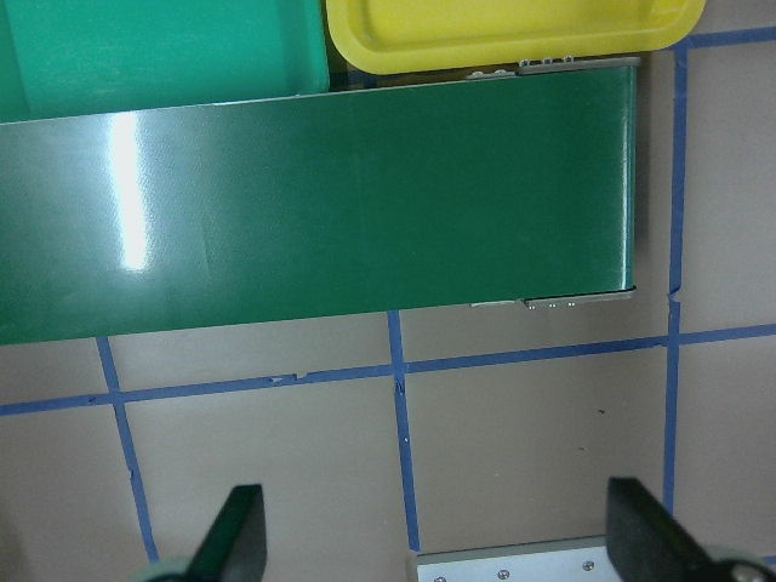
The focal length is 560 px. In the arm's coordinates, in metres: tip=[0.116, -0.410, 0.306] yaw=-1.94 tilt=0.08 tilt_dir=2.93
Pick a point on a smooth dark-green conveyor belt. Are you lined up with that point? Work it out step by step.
Smooth dark-green conveyor belt: pixel (315, 206)
Spot straight below the gripper: (403, 307)
Gap right in the image ≈ -0.057 m
Gap up in the image ≈ 0.073 m
Image right, in the arm's axes = (cos(yaw), sin(yaw)) = (cos(-1.94), sin(-1.94)) = (-0.361, -0.933)
Image up, in the arm's axes = (-sin(yaw), cos(yaw)) = (0.933, -0.361)
Move = gap right · image right + gap up · image up = -0.057 · (-0.361, -0.933) + 0.073 · (0.933, -0.361) = (0.089, 0.027) m
New position = tip + move = (0.116, -0.410) + (0.089, 0.027) = (0.205, -0.383) m
Length of the move = √(0.089² + 0.027²) = 0.093 m
Lined up (within 0.02 m)? 0.093 ≥ 0.02, so no
